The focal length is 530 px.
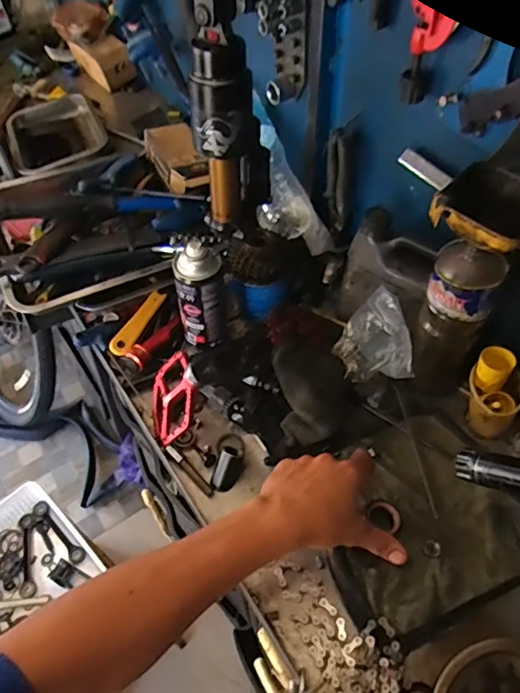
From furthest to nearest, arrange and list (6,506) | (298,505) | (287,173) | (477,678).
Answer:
1. (6,506)
2. (287,173)
3. (477,678)
4. (298,505)

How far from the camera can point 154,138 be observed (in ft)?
2.897

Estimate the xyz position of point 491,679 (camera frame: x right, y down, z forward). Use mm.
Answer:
(232, 333, 528)

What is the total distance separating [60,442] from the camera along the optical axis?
170.2 cm

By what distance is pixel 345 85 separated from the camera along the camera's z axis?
70.2 cm

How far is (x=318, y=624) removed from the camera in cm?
55.7

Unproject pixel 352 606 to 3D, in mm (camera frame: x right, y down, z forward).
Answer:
(99, 278, 565)

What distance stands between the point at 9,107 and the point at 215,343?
902 millimetres

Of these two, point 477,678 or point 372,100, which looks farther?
point 372,100

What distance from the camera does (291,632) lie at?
1.829 ft

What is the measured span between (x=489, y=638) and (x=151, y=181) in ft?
2.728

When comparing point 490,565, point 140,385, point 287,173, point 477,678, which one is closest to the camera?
point 477,678

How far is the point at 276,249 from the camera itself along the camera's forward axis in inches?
29.68

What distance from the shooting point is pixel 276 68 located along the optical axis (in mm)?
790

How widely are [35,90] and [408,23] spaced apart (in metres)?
1.024

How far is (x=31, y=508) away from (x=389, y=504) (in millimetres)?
804

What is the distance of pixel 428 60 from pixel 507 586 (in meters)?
0.579

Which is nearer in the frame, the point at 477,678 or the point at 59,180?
the point at 477,678

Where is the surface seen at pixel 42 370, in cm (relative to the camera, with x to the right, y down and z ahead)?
(-59.6, 6.5, 144.3)

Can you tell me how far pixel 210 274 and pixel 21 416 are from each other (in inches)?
44.24

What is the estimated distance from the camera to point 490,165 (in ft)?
1.716

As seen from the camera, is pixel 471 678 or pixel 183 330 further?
pixel 183 330

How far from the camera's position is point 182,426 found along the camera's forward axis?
0.657m
